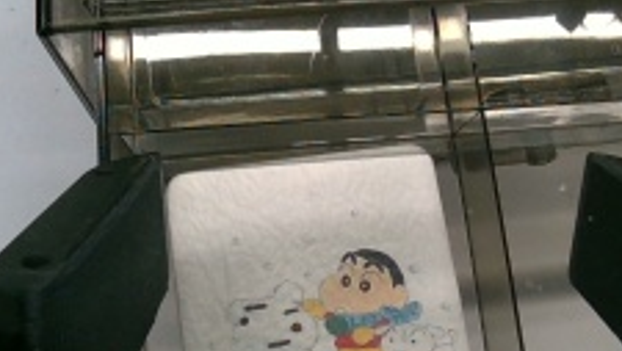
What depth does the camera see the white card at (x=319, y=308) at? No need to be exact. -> ~12 cm
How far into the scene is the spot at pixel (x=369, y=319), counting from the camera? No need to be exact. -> ~12 cm
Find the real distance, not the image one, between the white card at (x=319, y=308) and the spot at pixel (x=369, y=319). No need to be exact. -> ~1 cm
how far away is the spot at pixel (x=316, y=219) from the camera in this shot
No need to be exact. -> ~12 cm
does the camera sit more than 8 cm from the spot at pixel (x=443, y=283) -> Yes
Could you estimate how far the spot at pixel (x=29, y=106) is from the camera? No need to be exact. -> ~20 cm
